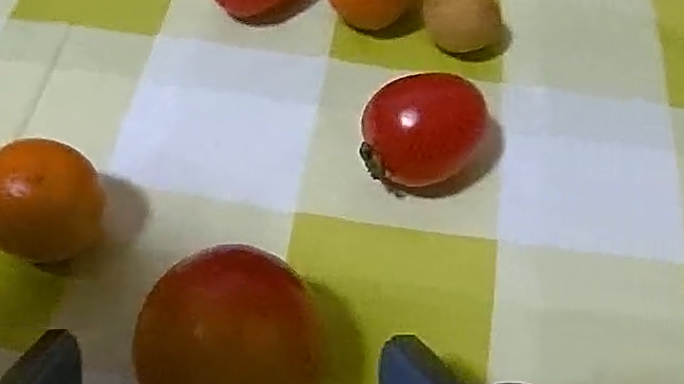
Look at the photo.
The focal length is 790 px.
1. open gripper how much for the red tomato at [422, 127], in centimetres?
Probably around 3.4 centimetres.
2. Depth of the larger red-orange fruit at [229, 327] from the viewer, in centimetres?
The larger red-orange fruit at [229, 327] sits about 16.3 centimetres away.
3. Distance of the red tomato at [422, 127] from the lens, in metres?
About 0.206 metres from the camera.
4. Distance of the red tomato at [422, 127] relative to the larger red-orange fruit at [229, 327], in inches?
Roughly 3.2 inches in a straight line.
